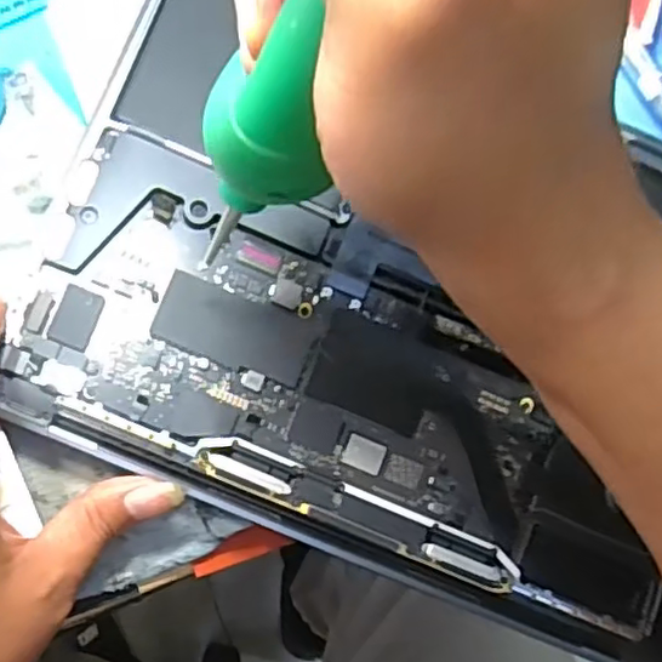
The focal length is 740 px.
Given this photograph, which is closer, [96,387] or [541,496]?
[96,387]

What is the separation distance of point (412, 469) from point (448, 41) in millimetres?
180

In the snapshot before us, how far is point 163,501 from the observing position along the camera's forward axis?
0.256 metres

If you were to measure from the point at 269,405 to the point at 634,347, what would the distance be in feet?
0.432

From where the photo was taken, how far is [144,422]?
0.266m

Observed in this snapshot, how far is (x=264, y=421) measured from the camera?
0.279 m

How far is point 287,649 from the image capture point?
97.4 cm

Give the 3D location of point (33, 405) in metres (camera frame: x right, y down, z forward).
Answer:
(-0.109, 0.027, 0.259)

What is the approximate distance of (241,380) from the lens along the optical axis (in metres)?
0.281

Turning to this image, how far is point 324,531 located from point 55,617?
0.339 feet

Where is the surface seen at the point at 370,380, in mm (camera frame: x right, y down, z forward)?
(14, 21, 295)

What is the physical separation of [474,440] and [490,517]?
0.100 feet

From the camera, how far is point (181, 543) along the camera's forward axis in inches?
10.87

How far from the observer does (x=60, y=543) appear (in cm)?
24.3

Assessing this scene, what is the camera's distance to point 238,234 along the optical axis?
11.71 inches

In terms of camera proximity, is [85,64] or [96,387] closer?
[96,387]

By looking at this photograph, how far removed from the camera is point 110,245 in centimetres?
28.4

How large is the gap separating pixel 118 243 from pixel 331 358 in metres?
0.092

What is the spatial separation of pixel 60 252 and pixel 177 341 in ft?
0.181

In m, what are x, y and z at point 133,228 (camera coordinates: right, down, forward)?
(-0.076, -0.037, 0.289)
